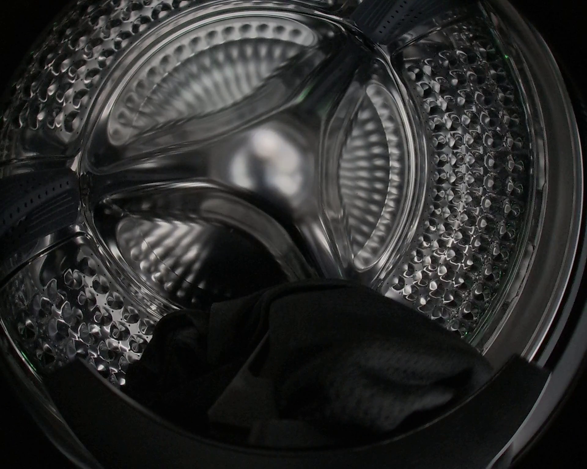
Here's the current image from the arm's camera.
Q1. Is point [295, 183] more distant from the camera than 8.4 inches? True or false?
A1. False.

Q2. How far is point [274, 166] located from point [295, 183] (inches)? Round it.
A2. 1

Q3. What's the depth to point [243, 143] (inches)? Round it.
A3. 5

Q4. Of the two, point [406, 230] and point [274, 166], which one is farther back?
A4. point [406, 230]

